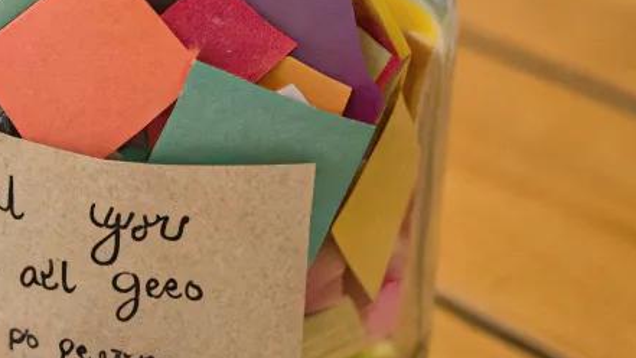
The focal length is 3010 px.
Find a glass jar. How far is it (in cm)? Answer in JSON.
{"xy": [150, 127], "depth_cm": 55.8}
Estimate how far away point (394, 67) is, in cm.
57.5
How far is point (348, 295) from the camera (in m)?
0.58
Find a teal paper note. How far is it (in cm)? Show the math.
Position in the image: (263, 137)
Edges: (176, 106), (355, 172)
Size in pixels = sqrt((355 - 176)^2 + (172 - 106)^2) = 191 px
Physical size ≈ 3.5 cm
Distance = focal length * physical size / size in pixels = 3010 * 3.5 / 191 = 55.2 cm
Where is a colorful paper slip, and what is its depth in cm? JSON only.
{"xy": [85, 64], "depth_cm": 55.6}
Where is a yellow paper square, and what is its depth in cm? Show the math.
Position in the image: (380, 199)
Edges: (358, 280), (407, 101)
Size in pixels = sqrt((407 - 358)^2 + (280 - 101)^2) = 186 px
Physical size ≈ 3.5 cm
Distance = focal length * physical size / size in pixels = 3010 * 3.5 / 186 = 56.6 cm
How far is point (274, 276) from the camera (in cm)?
55.8
